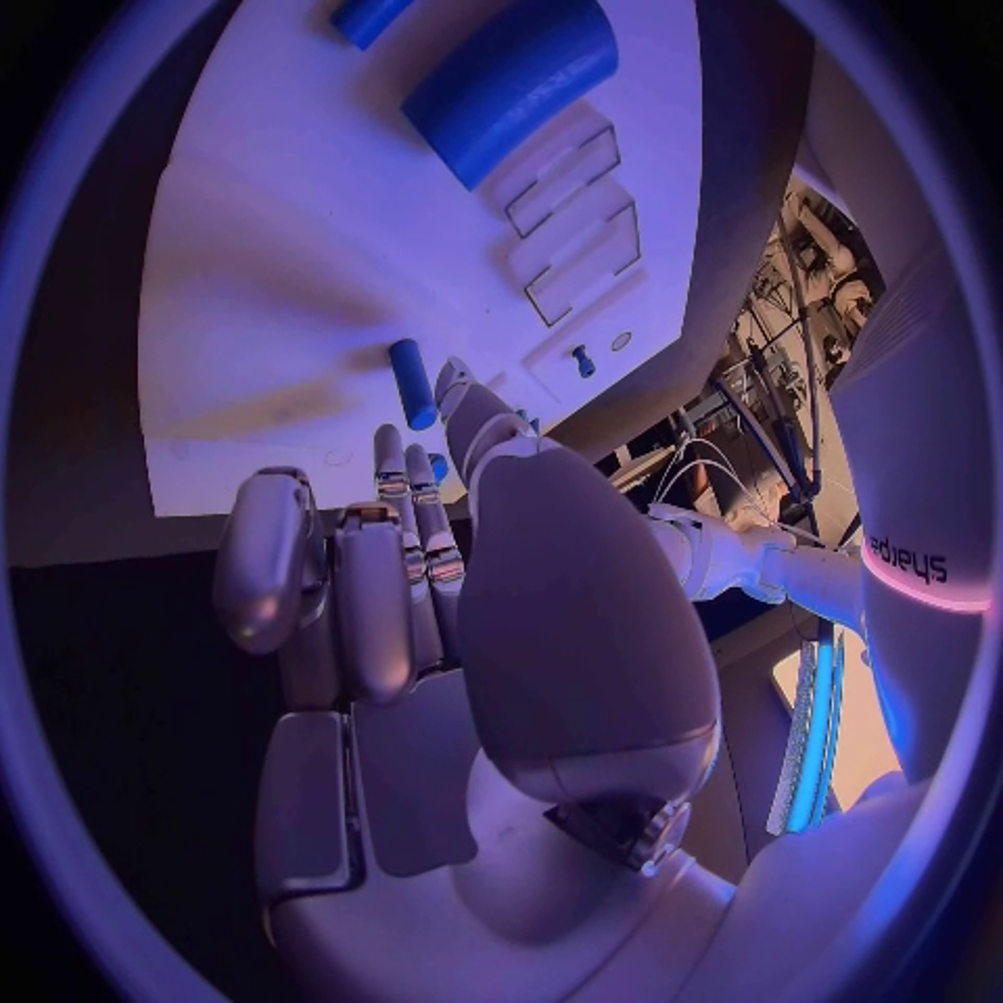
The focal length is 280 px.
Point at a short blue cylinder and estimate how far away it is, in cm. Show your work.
Pixel: (412, 381)
Edge pixels: (401, 341), (425, 428)
Apparent size = √((425 − 401)² + (428 − 341)²) = 90 px
Physical size ≈ 4.3 cm
Depth = focal length × physical size / apparent size = 280 × 4.3 / 90 = 13.4 cm
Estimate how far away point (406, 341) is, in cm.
13.7
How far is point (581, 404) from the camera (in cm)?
33.5
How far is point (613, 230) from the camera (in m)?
0.111
